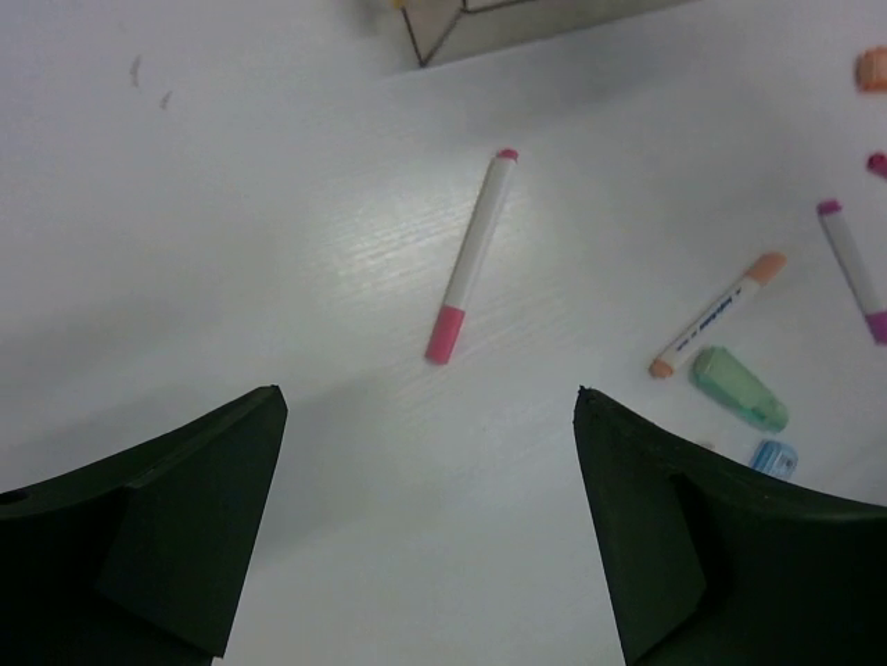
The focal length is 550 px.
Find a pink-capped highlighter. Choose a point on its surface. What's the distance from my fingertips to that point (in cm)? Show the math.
Where the fingertips would meet: at (424, 401), depth ≈ 14.9 cm
Pink-capped highlighter: at (491, 200), depth ≈ 29.7 cm
Ahead = object depth - fingertip depth = 29.7 - 14.9 = 14.8 cm
Right of the fingertips ≈ 3.0 cm
Down from the fingertips ≈ -9.1 cm
Total distance = √(ahead² + right² + down²) = √(14.8² + 3.0² + (-9.1)²) = 17.6 cm
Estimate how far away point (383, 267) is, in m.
0.28
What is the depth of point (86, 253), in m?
0.24
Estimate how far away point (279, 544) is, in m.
0.28
